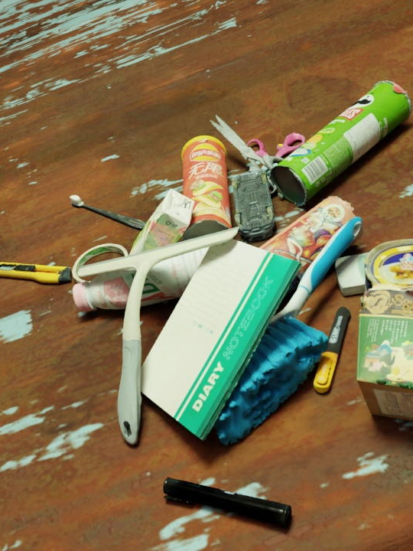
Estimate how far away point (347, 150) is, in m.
0.984
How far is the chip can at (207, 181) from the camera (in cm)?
102.7
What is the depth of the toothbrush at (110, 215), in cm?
112.2
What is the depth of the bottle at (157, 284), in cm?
93.3
